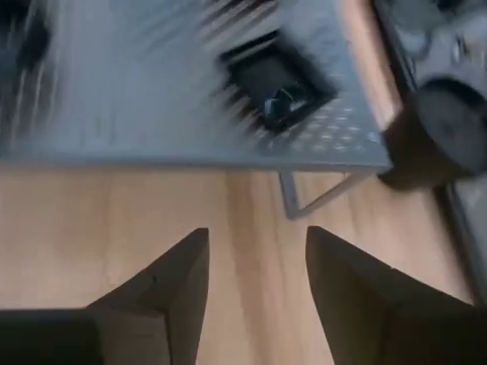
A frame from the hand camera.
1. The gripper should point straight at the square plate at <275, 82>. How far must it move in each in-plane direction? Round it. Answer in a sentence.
To center the square plate at <275, 82> on the tool axis, the gripper moves 0.02 m to the right and 0.04 m up.
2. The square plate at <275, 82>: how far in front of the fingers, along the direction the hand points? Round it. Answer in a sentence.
Depth-wise, along the approach, the square plate at <275, 82> lies in front of the fingers by 0.12 m.
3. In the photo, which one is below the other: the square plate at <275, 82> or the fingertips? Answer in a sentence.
The fingertips appear below the square plate at <275, 82> in the photo.
